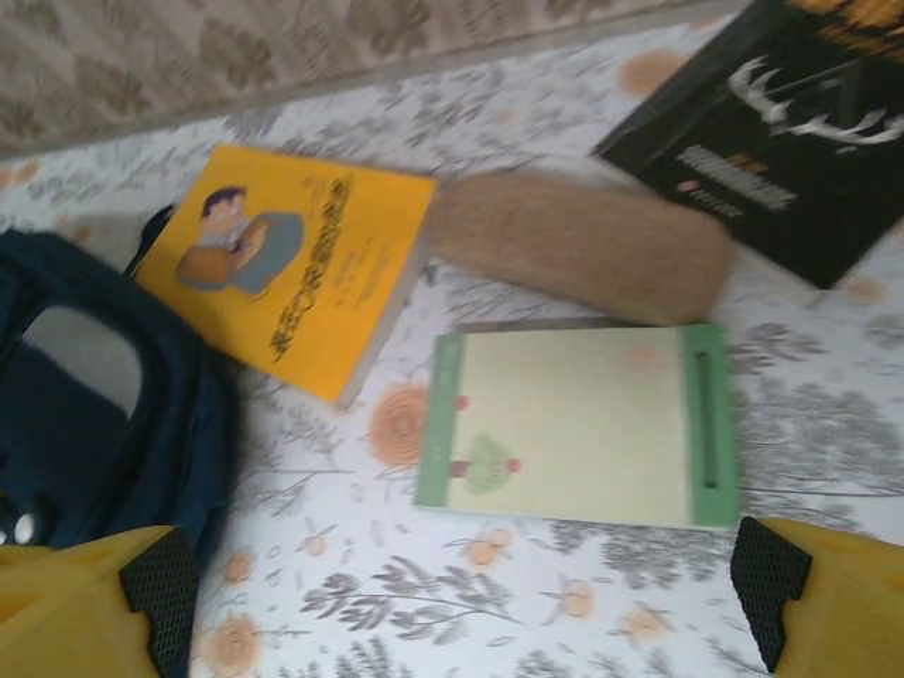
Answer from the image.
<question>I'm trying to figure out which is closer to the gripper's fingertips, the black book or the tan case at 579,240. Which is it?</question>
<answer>the tan case</answer>
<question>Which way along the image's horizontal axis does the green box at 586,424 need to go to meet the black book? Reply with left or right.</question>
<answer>right</answer>
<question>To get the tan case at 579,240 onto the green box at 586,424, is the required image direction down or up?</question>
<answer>down</answer>
